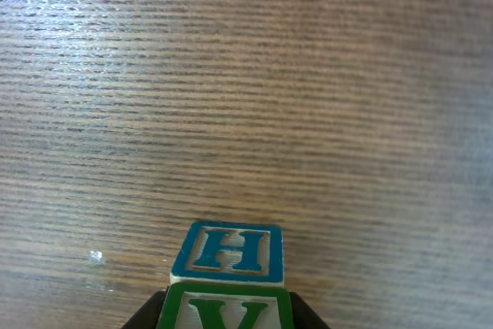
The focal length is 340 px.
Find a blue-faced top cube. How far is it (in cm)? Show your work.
Location: (231, 253)
Opposite edges: (180, 251), (282, 254)
Apparent size = √((282 − 180)² + (254 − 251)²) = 102 px
True size ≈ 2.9 cm
Depth = focal length × true size ÷ apparent size = 340 × 2.9 ÷ 102 = 9.7 cm
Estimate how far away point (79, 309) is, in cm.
13.5
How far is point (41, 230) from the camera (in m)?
0.122
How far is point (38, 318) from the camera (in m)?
0.139
